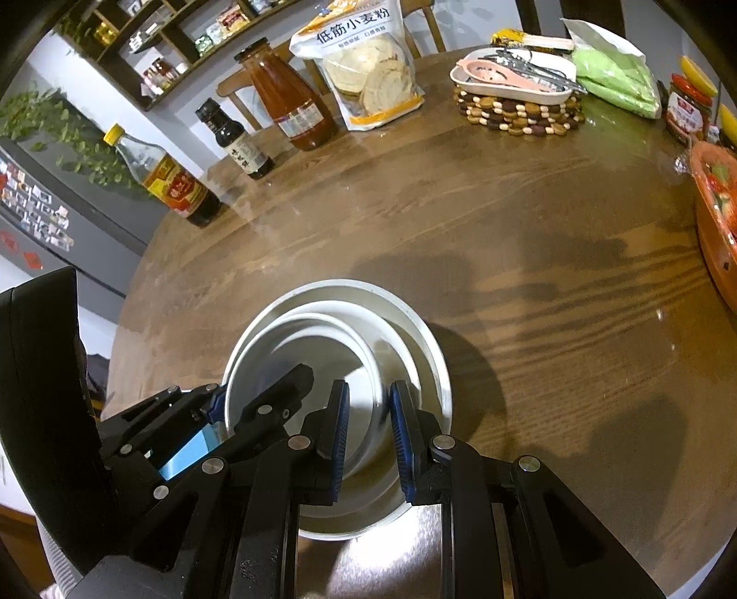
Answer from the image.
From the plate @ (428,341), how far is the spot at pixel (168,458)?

14.3 cm

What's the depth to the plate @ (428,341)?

13.3 cm

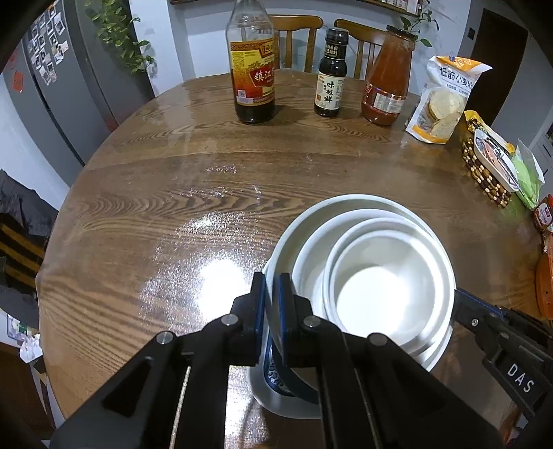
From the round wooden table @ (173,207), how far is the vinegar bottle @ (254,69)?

20.4 cm

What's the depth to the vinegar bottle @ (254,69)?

22.0 cm

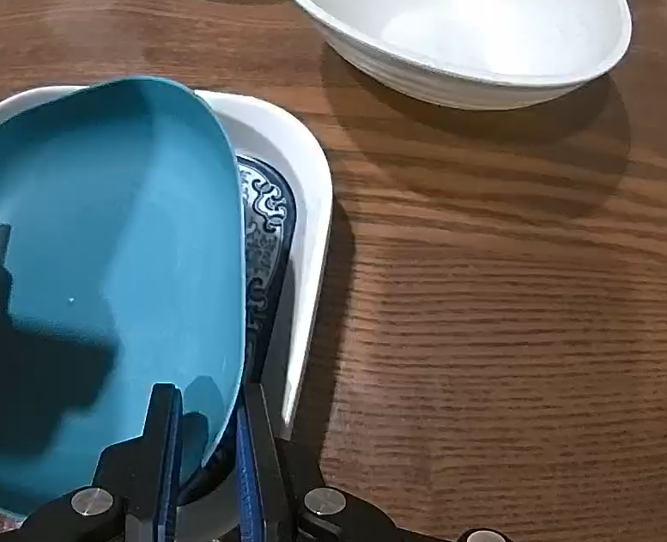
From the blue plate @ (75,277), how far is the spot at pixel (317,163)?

8.4 cm

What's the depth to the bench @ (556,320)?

17.6 cm

